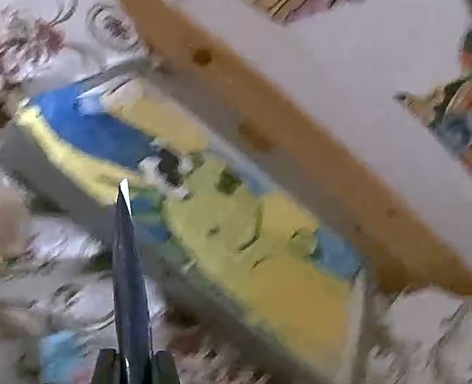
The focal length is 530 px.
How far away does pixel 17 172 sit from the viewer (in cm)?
40.4

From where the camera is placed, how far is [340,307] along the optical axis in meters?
0.56

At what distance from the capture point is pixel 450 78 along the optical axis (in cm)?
65.2

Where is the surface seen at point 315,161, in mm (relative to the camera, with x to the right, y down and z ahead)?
(95, -36, 637)

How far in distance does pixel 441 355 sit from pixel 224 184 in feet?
0.95

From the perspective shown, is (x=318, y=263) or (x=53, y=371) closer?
(x=53, y=371)

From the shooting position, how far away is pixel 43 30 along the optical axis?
482mm

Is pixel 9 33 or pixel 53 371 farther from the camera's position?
pixel 9 33

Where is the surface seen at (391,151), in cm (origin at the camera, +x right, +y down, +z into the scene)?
(20.4, -5.4, 68.5)

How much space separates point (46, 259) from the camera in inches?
15.21

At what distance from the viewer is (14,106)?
0.44 m

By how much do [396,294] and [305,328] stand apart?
17.1cm

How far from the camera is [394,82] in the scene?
667 mm

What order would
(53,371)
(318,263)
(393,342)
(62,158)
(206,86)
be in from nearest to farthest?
(53,371) < (62,158) < (393,342) < (318,263) < (206,86)

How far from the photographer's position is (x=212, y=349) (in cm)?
39.9

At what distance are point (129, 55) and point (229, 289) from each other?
10.81 inches

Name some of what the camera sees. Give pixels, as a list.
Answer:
- thin dark blue packet (131,286)

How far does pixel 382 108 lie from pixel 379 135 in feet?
0.11
